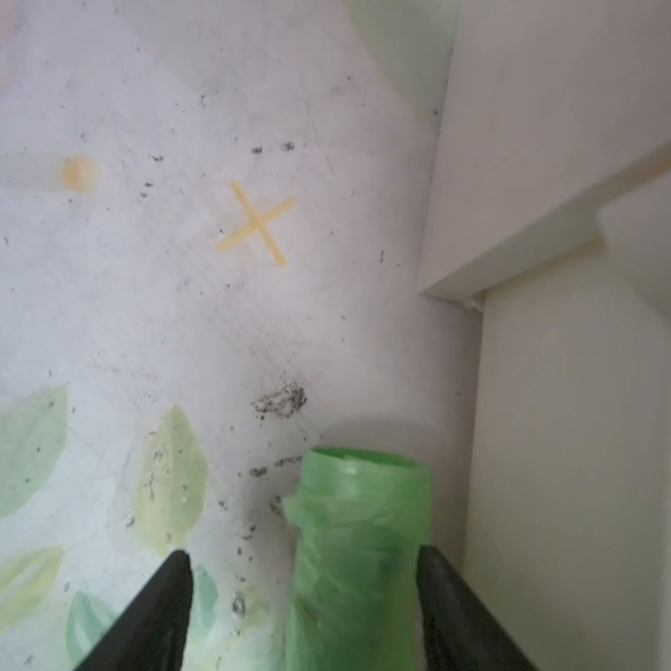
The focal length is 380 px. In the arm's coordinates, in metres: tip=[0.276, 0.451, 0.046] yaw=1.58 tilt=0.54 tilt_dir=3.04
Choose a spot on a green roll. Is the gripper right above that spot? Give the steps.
Green roll: pixel (329, 630)
Going straight down, the gripper lands at: (304, 563)
Error right in the image ≈ 0.006 m
Error up in the image ≈ -0.015 m
Image right, in the arm's axes = (cos(yaw), sin(yaw)) = (cos(1.58), sin(1.58)) = (-0.009, 1.000)
Image up, in the arm's axes = (-sin(yaw), cos(yaw)) = (-1.000, -0.009)
Move = error right × image right + error up × image up = 0.006 × (-0.009, 1.000) + (-0.015) × (-1.000, -0.009) = (0.015, 0.006) m
New position = tip + move = (0.276, 0.451) + (0.015, 0.006) = (0.291, 0.457) m
Length of the move = √(0.015² + 0.006²) = 0.016 m
Lined up (within 0.02 m)? 0.016 < 0.02, so yes
